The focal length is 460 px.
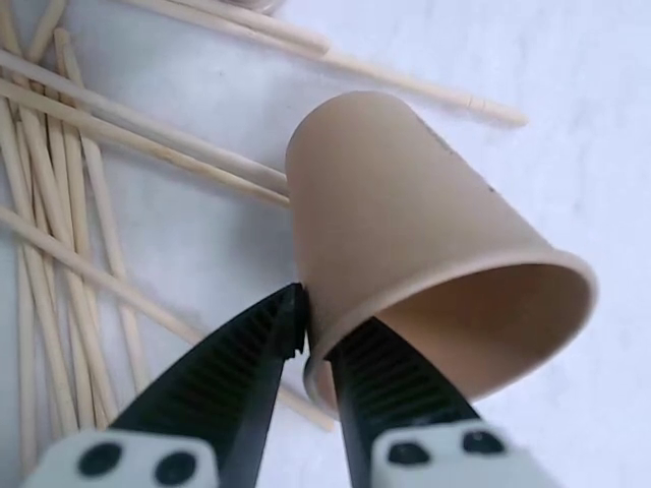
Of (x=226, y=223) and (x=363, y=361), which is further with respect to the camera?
(x=226, y=223)

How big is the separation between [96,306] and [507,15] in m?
0.21

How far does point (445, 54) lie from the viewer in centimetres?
19.5

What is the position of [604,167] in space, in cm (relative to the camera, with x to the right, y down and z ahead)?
(11.8, -3.4, 20.2)

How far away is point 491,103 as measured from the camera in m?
0.20

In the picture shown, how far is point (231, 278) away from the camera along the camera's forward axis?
19.3 centimetres

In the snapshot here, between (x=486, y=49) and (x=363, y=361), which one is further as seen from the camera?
(x=486, y=49)

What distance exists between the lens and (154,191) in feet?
0.62

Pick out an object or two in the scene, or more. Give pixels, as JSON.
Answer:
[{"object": "cup", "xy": [407, 223]}]

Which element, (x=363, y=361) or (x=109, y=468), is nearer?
(x=109, y=468)

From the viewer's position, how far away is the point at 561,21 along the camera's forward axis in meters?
0.20

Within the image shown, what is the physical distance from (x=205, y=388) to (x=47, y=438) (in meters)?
0.14

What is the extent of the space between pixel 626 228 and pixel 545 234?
0.120ft

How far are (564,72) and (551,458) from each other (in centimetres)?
17.0

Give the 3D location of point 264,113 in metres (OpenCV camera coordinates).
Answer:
(-0.029, -0.055, 0.191)

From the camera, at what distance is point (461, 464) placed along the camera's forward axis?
0.07 metres

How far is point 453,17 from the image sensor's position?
195 millimetres

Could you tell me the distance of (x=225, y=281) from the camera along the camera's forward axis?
7.59 inches
